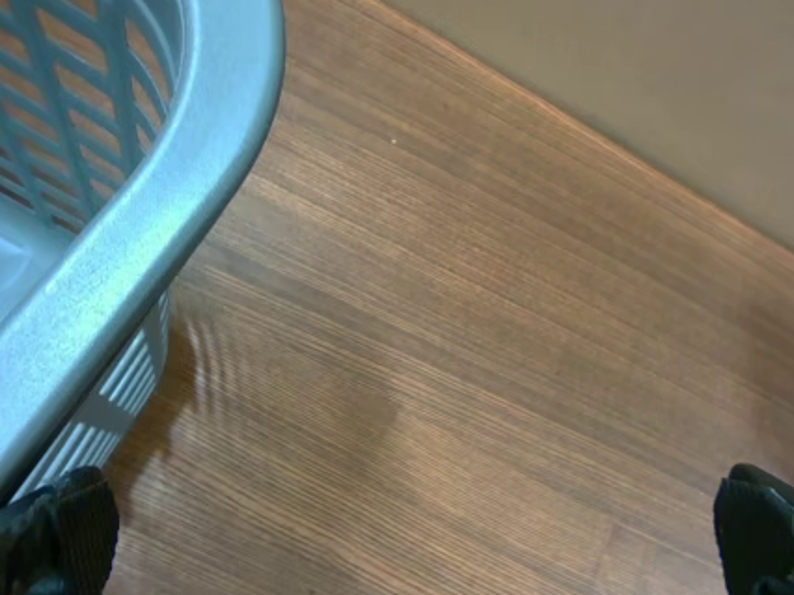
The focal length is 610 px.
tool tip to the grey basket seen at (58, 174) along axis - 205 mm
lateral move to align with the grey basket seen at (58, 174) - Left 170 mm
